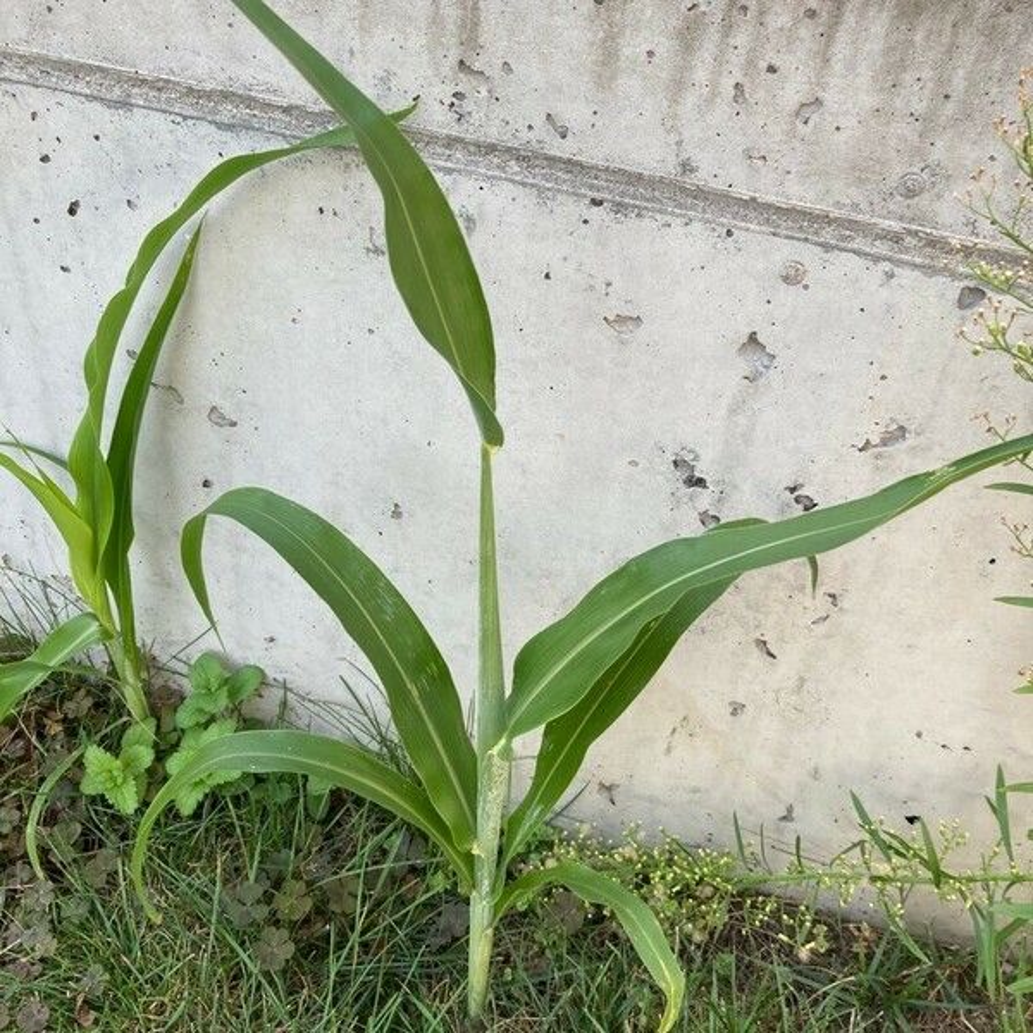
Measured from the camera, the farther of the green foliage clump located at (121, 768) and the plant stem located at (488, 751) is the green foliage clump.
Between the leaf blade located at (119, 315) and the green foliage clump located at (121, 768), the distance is 35.6 cm.
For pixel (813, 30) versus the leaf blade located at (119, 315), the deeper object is the leaf blade located at (119, 315).
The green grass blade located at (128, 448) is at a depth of 118.7 cm.
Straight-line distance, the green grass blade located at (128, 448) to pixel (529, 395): 29.0 cm.
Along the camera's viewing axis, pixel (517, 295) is 106.9 cm out.
